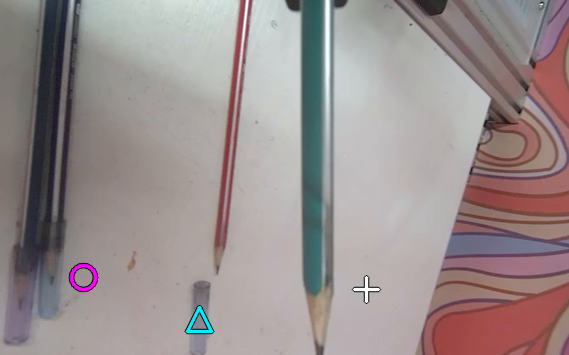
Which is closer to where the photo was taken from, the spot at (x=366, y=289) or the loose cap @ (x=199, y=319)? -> The nearer one is the loose cap @ (x=199, y=319).
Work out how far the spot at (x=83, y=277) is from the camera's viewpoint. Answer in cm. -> That's 20.2 cm.
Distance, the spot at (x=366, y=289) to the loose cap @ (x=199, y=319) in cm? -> 16.4 cm
